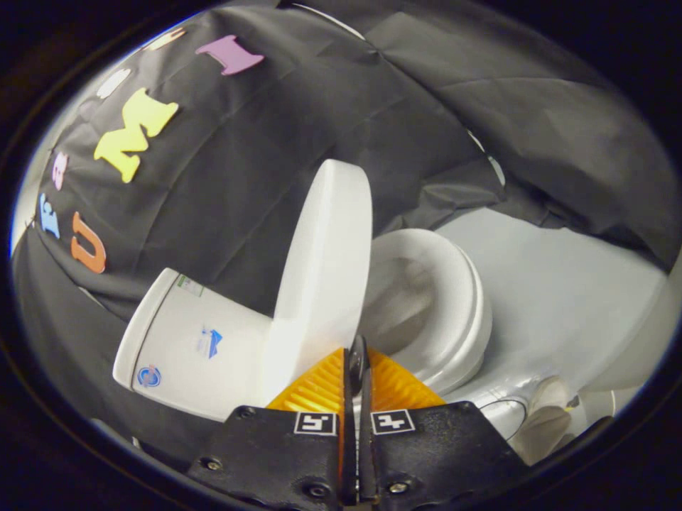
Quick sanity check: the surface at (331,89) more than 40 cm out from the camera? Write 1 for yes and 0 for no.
1
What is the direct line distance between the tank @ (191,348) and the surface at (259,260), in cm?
68.6 cm
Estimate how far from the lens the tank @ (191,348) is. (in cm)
36.7 cm
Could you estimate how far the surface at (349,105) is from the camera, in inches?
25.1 in
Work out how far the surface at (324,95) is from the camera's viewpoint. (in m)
0.606 m
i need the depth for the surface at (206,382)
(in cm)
32.8 cm
